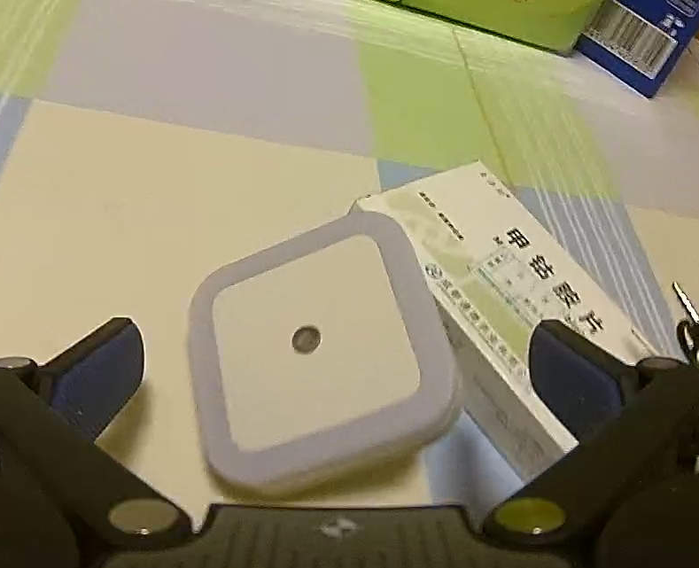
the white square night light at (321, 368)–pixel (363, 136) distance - 15.4 cm
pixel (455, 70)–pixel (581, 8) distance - 11.6 cm
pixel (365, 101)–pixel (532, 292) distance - 13.3 cm
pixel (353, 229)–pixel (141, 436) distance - 8.1 cm
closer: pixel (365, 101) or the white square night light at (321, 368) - the white square night light at (321, 368)
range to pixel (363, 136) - 28.7 cm
